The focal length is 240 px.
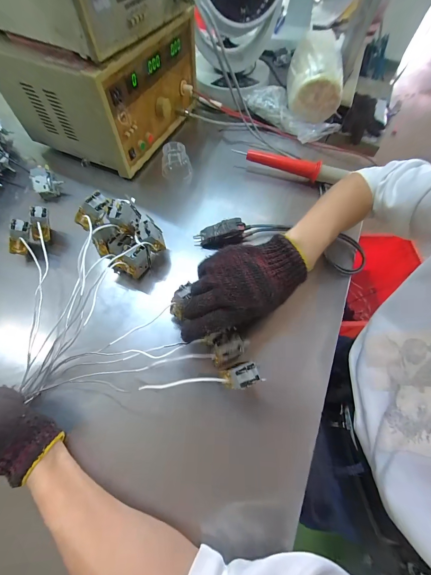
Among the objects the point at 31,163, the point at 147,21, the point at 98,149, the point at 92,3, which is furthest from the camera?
the point at 31,163

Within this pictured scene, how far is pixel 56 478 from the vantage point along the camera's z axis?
240 millimetres

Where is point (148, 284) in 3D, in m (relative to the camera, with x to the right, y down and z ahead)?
(-0.108, -0.005, 0.388)

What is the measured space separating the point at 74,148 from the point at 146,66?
204 mm

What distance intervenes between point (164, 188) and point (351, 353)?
46.9 cm

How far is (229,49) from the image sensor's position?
1.998ft

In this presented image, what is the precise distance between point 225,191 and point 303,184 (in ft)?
0.546

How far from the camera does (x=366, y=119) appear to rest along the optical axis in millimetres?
748

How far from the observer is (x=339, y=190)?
0.343 metres

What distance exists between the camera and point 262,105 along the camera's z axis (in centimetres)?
56.6

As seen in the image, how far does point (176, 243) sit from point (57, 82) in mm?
326

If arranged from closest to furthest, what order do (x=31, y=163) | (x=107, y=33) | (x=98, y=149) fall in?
(x=107, y=33) < (x=98, y=149) < (x=31, y=163)

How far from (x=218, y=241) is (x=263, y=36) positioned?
61.5 centimetres

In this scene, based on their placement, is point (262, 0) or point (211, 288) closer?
point (211, 288)

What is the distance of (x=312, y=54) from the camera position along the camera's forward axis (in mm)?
529

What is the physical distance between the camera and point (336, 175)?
0.482 meters

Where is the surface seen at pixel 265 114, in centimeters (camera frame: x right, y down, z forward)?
(11.9, -41.1, 57.1)

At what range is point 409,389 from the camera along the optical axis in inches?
10.76

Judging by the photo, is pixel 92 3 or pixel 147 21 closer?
pixel 92 3

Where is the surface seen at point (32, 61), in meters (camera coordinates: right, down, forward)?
(-0.275, -0.340, 0.363)

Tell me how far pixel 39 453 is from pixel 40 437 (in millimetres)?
14

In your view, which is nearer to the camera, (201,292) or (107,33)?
(201,292)

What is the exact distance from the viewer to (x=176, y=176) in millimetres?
502
